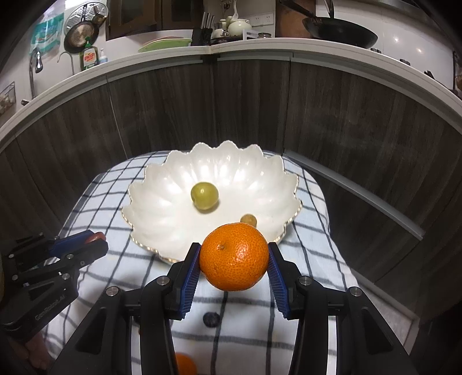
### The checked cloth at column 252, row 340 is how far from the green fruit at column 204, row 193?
9.0 inches.

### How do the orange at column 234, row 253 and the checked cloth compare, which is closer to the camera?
The orange.

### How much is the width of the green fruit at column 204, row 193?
1.8 inches.

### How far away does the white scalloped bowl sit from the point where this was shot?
13.8 inches.

